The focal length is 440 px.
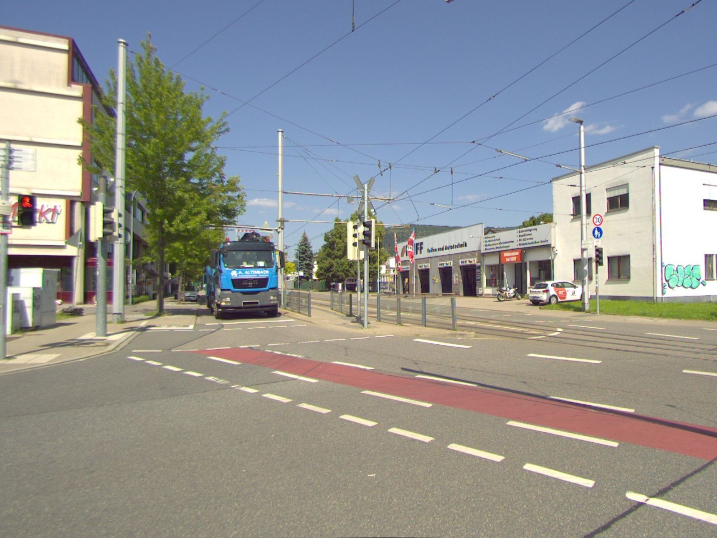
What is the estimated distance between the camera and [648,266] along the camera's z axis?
81.1ft

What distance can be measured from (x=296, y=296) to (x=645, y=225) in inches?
810

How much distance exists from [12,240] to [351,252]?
2813 centimetres

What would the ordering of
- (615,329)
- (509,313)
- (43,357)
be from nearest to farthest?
(43,357) < (615,329) < (509,313)

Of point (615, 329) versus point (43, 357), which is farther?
point (615, 329)

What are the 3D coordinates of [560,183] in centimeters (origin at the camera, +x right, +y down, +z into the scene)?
(1473, -597, 3126)

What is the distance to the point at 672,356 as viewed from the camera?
26.3 feet

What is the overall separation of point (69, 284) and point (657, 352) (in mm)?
38870

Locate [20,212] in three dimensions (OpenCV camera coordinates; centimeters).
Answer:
(-599, -96, 829)

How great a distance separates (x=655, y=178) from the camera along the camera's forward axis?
24687 millimetres

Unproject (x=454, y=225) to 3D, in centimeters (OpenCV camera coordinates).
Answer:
(991, -433, 4507)

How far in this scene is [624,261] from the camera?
26.7 meters

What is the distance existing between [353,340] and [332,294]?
430 inches

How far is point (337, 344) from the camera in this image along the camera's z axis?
969 cm

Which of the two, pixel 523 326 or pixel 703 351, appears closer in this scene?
pixel 703 351

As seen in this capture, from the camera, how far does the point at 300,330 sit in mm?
12458

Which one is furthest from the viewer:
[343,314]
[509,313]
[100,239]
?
[509,313]

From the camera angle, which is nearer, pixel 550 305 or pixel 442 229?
pixel 550 305

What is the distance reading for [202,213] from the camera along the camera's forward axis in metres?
18.6

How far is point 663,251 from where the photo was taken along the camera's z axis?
24.9 m

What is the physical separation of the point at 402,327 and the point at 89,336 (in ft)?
25.6

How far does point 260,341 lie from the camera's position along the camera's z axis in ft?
34.0

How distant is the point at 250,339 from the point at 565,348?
23.6ft
